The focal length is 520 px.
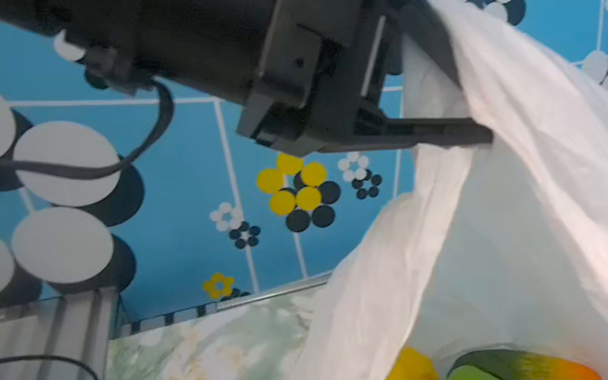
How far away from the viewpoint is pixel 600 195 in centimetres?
15.8

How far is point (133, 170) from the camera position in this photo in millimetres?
592

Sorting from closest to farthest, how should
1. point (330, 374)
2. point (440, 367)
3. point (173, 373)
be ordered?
point (330, 374), point (440, 367), point (173, 373)

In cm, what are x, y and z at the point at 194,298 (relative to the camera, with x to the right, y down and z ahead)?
(-11.4, 11.9, 65.5)

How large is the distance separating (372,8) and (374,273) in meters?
0.090

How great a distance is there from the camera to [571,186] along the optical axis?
0.159 metres

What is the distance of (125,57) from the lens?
182mm

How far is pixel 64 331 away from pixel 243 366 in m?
0.184

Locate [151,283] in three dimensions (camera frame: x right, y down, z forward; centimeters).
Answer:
(-15.2, 9.8, 63.9)

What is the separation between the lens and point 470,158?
19.4cm

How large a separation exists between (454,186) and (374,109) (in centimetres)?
3.9

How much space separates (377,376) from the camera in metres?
0.187

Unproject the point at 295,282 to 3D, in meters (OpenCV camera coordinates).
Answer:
(-0.003, 0.108, 0.670)

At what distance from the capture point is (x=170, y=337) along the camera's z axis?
0.545 metres

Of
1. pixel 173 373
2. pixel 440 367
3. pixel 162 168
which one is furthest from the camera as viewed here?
pixel 162 168

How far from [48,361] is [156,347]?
84 mm

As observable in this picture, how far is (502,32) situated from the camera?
7.36 inches

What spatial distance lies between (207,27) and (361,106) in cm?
5.1

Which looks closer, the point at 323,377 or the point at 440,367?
the point at 323,377

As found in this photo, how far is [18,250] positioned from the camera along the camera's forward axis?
0.605 meters

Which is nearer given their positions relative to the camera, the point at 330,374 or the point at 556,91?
the point at 556,91

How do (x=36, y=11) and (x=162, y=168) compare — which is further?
(x=162, y=168)

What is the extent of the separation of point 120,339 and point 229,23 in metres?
0.442
